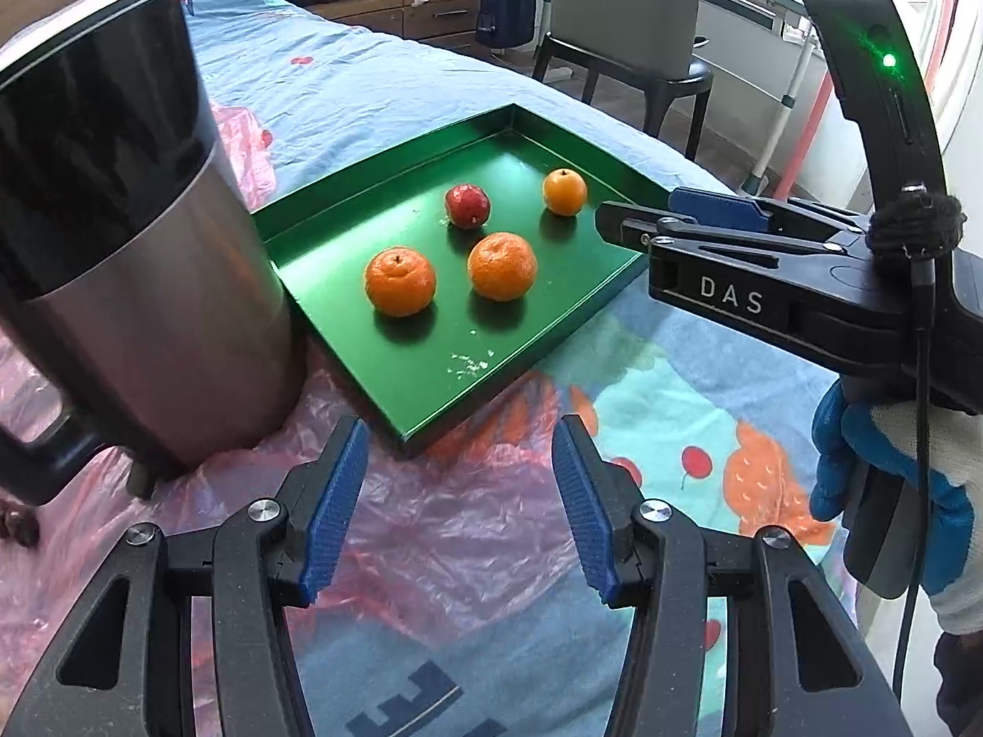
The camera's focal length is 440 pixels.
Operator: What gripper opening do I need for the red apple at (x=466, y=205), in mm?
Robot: My estimate is 34 millimetres.
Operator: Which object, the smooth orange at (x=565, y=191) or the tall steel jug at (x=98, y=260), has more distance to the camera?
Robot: The smooth orange is farther.
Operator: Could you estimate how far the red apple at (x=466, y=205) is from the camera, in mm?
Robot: 318 millimetres, roughly.
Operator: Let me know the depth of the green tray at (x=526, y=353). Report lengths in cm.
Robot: The green tray at (x=526, y=353) sits about 24.3 centimetres away.
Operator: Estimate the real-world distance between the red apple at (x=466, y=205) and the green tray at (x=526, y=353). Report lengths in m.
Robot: roughly 0.131 metres
